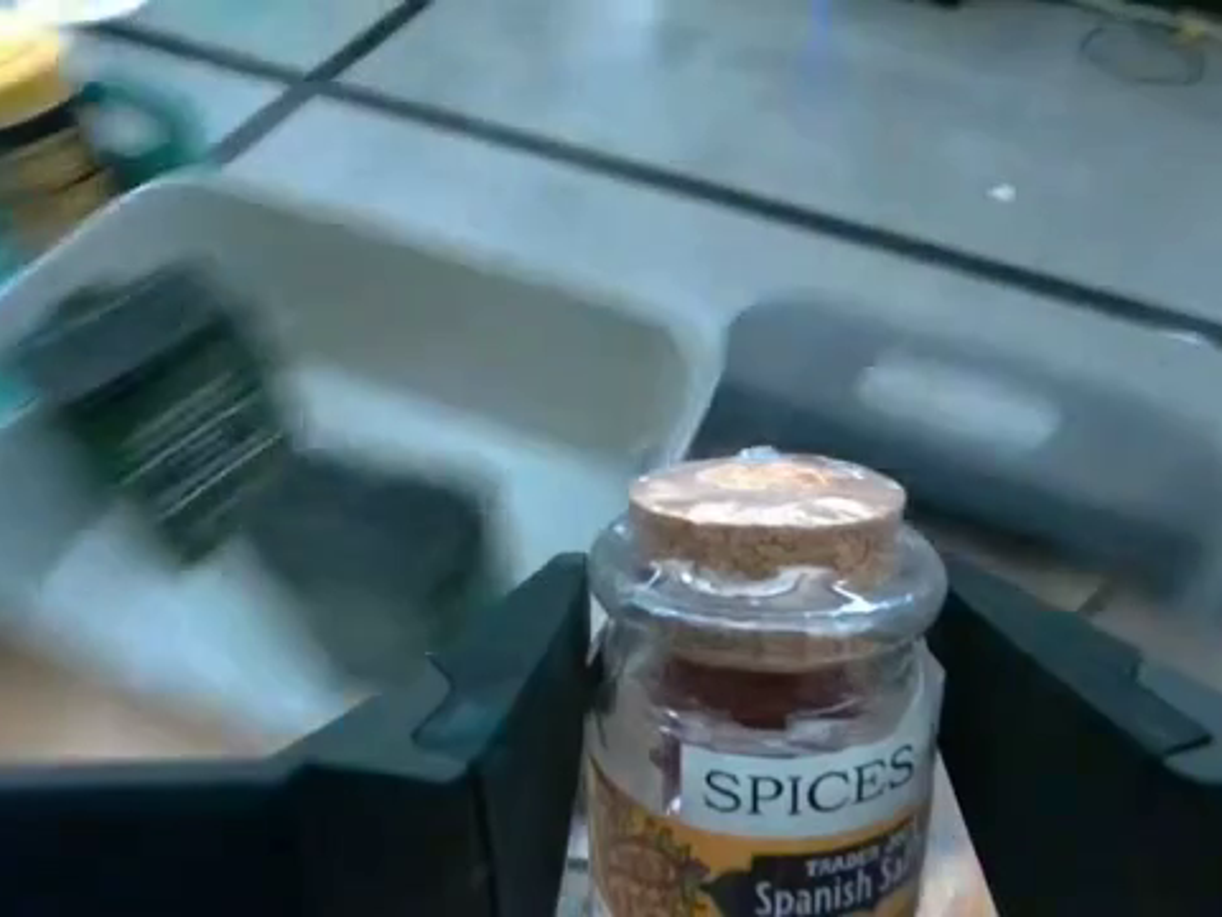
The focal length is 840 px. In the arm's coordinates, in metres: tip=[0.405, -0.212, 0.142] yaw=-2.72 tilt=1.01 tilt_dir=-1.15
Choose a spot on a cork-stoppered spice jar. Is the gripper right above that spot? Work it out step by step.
Cork-stoppered spice jar: at (744, 689)
Where the gripper would land: (754, 600)
Offset right in the image ≈ -0.003 m
Offset up in the image ≈ -0.019 m
Image right, in the arm's axes = (cos(yaw), sin(yaw)) = (cos(-2.72), sin(-2.72)) = (-0.912, -0.409)
Image up, in the arm's axes = (-sin(yaw), cos(yaw)) = (0.409, -0.912)
Move = offset right · image right + offset up · image up = -0.003 · (-0.912, -0.409) + (-0.019) · (0.409, -0.912) = (-0.005, 0.019) m
Target = tip + move = (0.405, -0.212) + (-0.005, 0.019) = (0.400, -0.193) m
Distance to move = √((-0.005)² + 0.019²) = 0.01965 m
Lined up (within 0.02 m)? 0.01965 < 0.02, so yes
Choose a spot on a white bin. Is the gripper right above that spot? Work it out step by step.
White bin: at (441, 383)
Where the gripper would land: (754, 600)
Offset right in the image ≈ -0.096 m
Offset up in the image ≈ 0.158 m
Image right, in the arm's axes = (cos(yaw), sin(yaw)) = (cos(-2.72), sin(-2.72)) = (-0.912, -0.409)
Image up, in the arm's axes = (-sin(yaw), cos(yaw)) = (0.409, -0.912)
Move = offset right · image right + offset up · image up = -0.096 · (-0.912, -0.409) + 0.158 · (0.409, -0.912) = (0.152, -0.105) m
Target = tip + move = (0.405, -0.212) + (0.152, -0.105) = (0.557, -0.317) m
Distance to move = √(0.152² + (-0.105)²) = 0.185 m
Lined up (within 0.02 m)? 0.185 ≥ 0.02, so no
